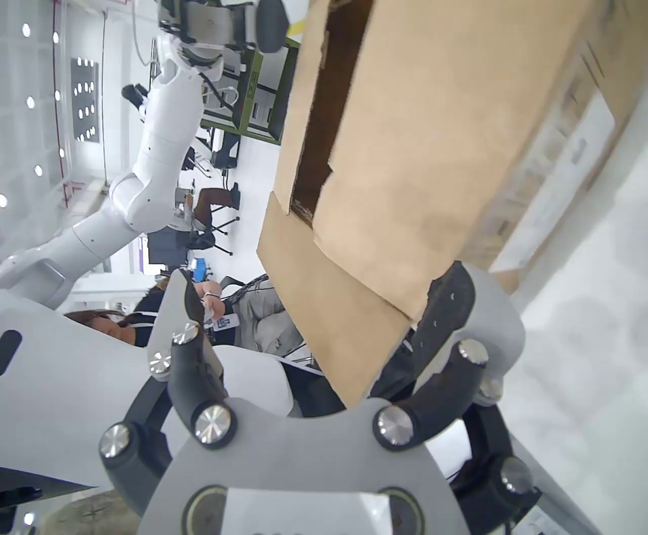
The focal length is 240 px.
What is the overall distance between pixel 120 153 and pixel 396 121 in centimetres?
732.0

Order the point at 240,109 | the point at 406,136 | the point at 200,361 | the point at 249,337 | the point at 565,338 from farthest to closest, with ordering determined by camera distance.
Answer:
the point at 240,109, the point at 249,337, the point at 565,338, the point at 406,136, the point at 200,361

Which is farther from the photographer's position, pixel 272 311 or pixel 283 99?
pixel 283 99

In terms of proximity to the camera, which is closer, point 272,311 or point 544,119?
point 544,119

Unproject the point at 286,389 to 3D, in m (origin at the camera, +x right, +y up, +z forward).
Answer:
(-0.064, -0.279, 0.511)

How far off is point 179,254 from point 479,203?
4.538m

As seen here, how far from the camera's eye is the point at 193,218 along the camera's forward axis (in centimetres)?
301.8

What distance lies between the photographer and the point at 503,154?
120 millimetres

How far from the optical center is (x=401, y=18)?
0.526ft

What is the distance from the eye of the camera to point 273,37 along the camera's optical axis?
0.280 metres

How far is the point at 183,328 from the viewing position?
3.36 inches

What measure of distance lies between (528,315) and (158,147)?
22.98 inches

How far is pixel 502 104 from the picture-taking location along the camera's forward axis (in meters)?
0.116

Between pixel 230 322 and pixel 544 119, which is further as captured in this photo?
pixel 230 322

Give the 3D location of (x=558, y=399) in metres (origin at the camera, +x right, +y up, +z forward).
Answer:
(0.238, -0.139, 0.214)

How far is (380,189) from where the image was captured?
0.606 feet

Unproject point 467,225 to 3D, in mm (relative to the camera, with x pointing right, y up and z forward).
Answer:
(88, 20, 139)

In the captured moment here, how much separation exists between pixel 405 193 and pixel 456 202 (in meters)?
0.036

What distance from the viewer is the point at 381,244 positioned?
0.191 meters

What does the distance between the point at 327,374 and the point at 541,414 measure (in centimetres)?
22.5

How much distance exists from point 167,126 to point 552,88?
1.597 feet

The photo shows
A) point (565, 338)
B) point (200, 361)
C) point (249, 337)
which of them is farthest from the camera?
point (249, 337)

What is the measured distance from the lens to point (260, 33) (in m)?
0.278
